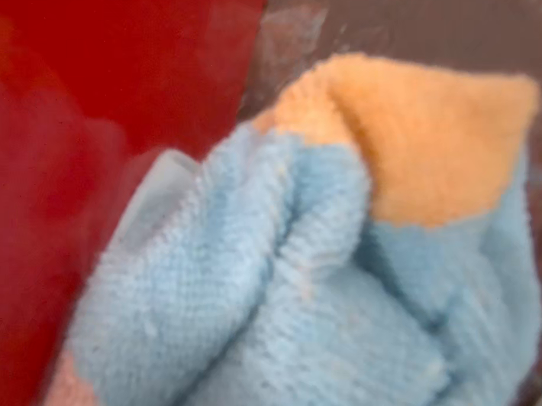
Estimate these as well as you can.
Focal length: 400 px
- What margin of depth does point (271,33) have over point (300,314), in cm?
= 7.2
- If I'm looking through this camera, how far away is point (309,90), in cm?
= 7.5
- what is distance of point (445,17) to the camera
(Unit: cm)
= 13.9
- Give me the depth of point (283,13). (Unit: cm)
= 14.0
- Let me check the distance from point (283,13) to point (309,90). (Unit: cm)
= 7.5
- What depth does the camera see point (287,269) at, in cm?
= 6.8
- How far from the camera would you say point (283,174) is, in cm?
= 7.0
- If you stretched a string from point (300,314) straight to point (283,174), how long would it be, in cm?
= 2.2
